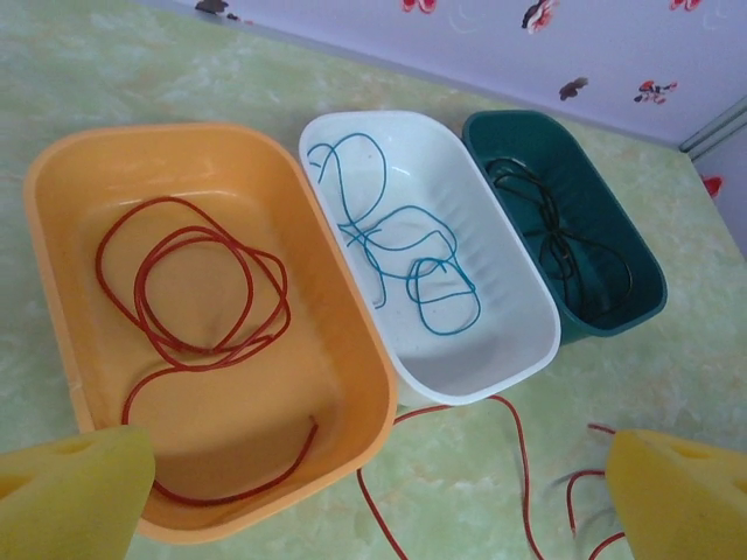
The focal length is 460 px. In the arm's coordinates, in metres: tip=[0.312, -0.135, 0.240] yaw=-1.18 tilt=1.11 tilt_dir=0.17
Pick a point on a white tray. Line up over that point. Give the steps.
White tray: at (502, 349)
Spot straight below the gripper: (231, 505)
Error right in the image ≈ 0.201 m
Error up in the image ≈ 0.130 m
Image right, in the arm's axes = (cos(yaw), sin(yaw)) = (cos(-1.18), sin(-1.18)) = (0.381, -0.925)
Image up, in the arm's axes = (-sin(yaw), cos(yaw)) = (0.925, 0.381)
Move = error right * image right + error up * image up = 0.201 * (0.381, -0.925) + 0.130 * (0.925, 0.381) = (0.197, -0.136) m
Target = tip + move = (0.312, -0.135) + (0.197, -0.136) = (0.509, -0.271) m
Distance to move = sqrt(0.197^2 + (-0.136)^2) = 0.239 m
Lined up to begin with (within 0.02 m)? 0.239 >= 0.02, so no
